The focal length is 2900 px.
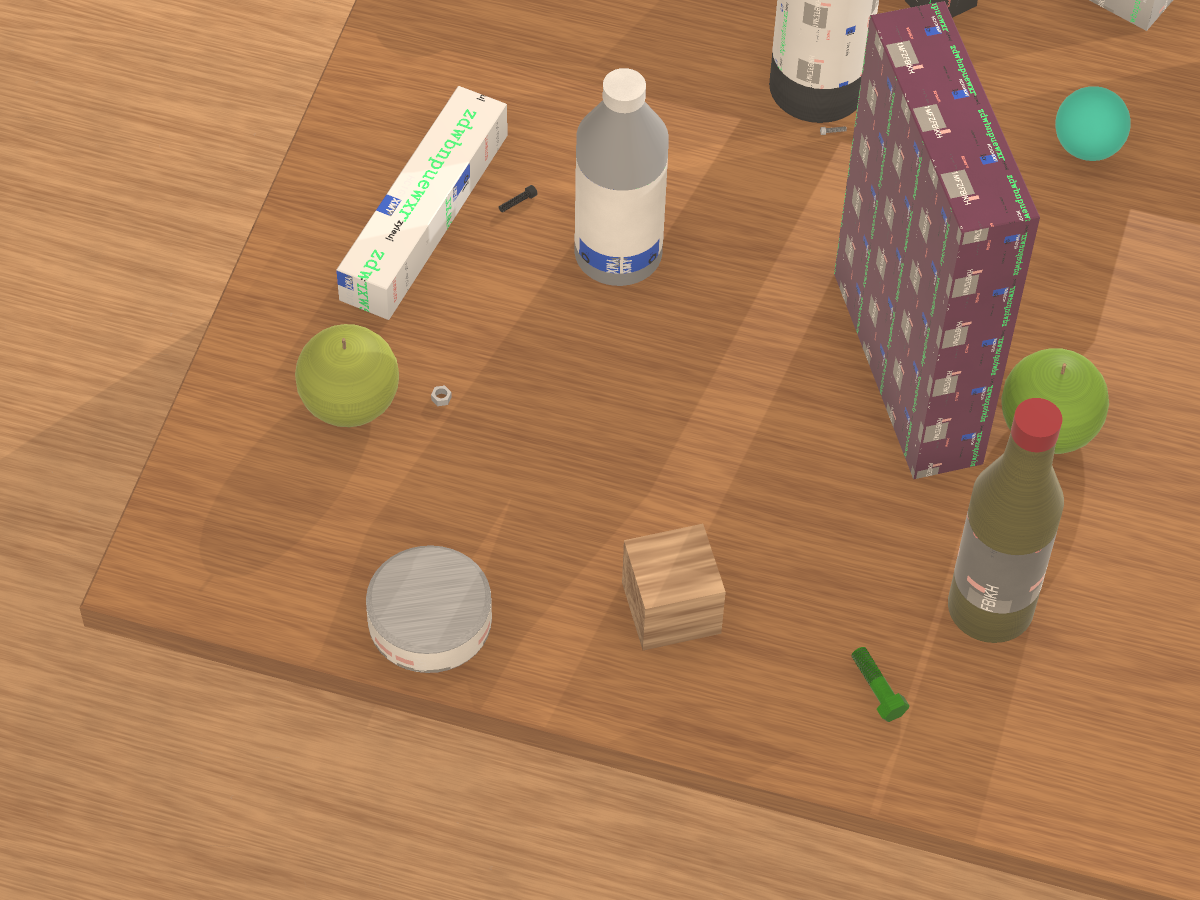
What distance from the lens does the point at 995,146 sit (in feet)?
6.121

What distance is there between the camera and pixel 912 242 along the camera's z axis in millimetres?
1940

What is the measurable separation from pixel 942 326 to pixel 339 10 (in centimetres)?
156.2

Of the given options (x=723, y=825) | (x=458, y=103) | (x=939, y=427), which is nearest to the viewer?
(x=939, y=427)

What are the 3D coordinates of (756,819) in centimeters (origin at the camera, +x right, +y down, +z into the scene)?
(14.9, 35.2, 275.9)

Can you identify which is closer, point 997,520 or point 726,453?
point 997,520

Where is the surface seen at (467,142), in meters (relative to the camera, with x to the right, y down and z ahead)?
(-0.100, -0.231, 2.180)

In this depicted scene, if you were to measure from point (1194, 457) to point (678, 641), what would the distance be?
40.5cm

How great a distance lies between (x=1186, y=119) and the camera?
2.255 meters

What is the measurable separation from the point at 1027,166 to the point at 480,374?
1.514 feet

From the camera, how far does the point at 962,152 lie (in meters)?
1.862

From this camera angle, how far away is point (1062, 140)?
2.208 metres

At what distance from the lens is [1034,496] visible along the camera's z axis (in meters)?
1.858

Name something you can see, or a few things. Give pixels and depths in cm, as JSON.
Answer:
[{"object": "box", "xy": [932, 238], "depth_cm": 189.2}]

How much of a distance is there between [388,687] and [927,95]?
0.536m

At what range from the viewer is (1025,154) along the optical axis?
223.3cm

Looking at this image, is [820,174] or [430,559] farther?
[820,174]

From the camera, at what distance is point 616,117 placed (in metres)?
2.027
